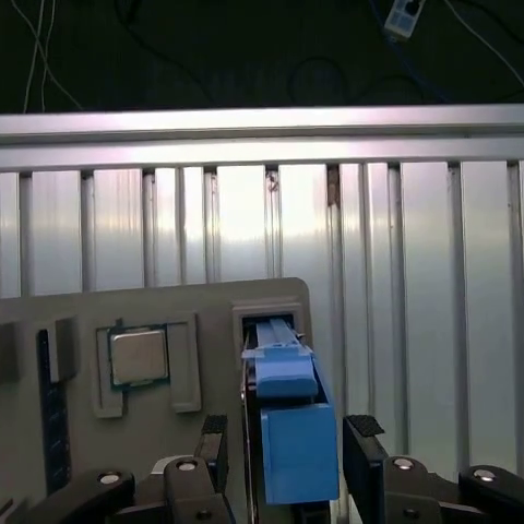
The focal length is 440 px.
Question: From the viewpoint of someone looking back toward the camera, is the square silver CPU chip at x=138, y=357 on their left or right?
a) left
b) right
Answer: b)

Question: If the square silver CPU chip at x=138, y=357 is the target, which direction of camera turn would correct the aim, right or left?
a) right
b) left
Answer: b)

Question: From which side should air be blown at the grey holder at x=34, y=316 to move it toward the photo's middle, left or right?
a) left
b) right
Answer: a)

